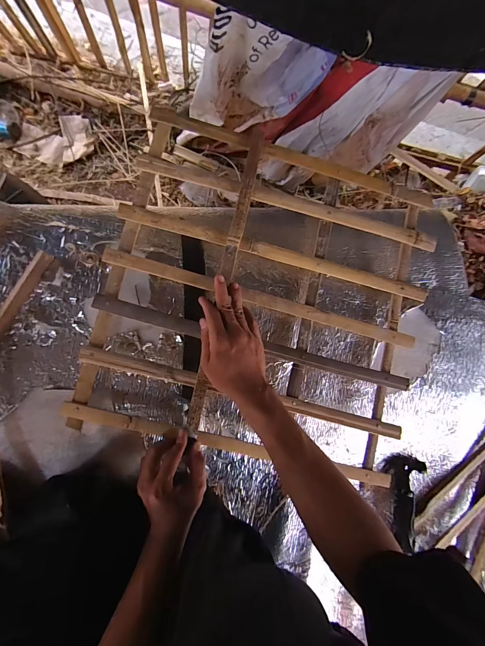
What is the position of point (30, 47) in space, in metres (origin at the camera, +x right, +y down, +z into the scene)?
(-0.774, -1.006, 1.091)

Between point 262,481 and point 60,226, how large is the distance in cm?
54.4

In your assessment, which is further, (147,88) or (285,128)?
(147,88)

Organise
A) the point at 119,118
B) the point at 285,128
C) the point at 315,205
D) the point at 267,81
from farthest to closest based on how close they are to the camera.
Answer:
1. the point at 119,118
2. the point at 285,128
3. the point at 267,81
4. the point at 315,205

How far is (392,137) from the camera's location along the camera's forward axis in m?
0.849

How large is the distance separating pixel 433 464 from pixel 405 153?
1109mm

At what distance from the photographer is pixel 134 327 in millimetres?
475

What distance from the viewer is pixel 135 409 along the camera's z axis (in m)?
0.480

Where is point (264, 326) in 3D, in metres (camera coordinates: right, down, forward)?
(0.037, 0.006, 0.503)

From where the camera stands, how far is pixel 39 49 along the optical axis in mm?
1099

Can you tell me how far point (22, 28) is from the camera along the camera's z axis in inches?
40.86

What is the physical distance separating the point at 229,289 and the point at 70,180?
38.98 inches

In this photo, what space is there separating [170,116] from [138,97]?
902mm

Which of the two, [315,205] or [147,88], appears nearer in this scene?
[315,205]

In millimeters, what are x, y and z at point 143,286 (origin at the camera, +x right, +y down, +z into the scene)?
(-159, -59, 480)

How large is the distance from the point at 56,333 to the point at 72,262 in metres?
0.114

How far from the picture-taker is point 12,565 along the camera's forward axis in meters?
0.405

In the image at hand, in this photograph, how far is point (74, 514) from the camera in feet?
1.465

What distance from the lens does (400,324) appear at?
543 mm

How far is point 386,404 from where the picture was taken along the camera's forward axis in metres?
0.546

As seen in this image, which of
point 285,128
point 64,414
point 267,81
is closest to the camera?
point 64,414

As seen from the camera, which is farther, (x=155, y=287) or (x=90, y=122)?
(x=90, y=122)

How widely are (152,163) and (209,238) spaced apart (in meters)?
0.152
